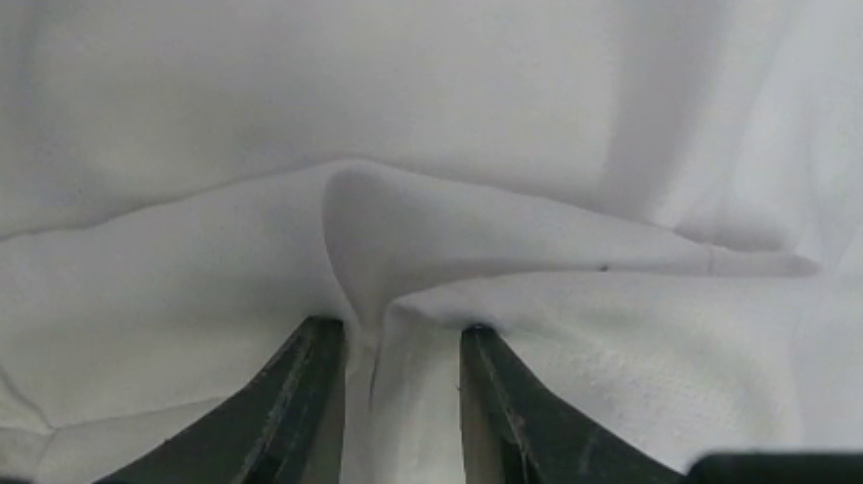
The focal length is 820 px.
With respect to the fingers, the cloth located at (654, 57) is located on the right.
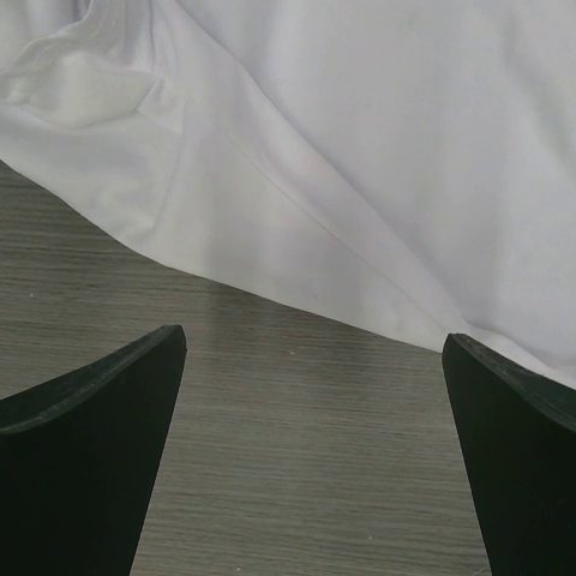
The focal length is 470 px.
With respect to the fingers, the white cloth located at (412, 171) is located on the right.
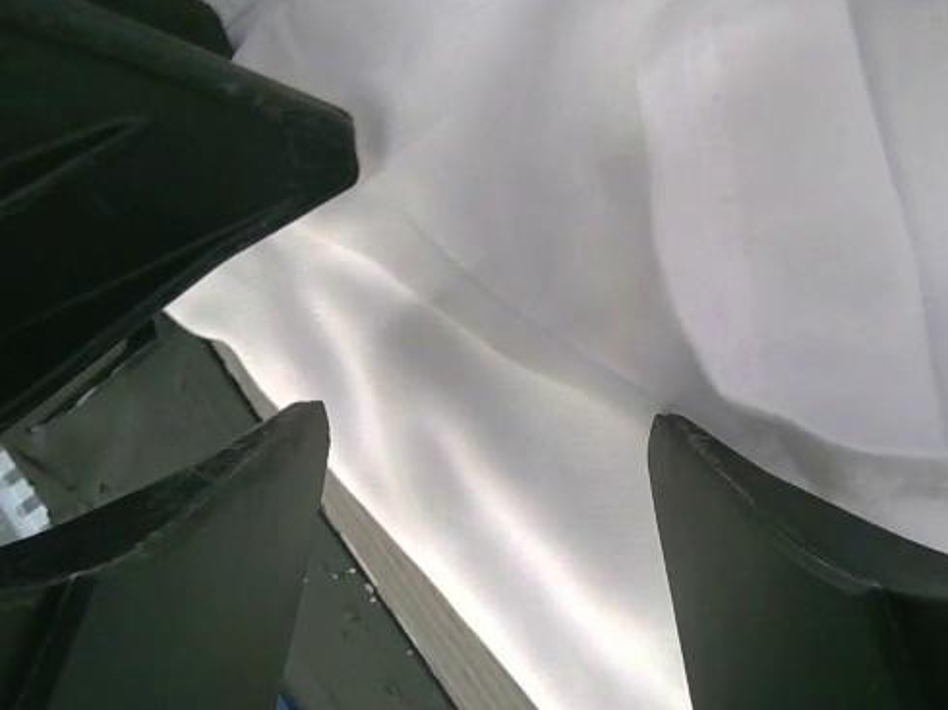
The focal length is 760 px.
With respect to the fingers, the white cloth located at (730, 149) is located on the right.
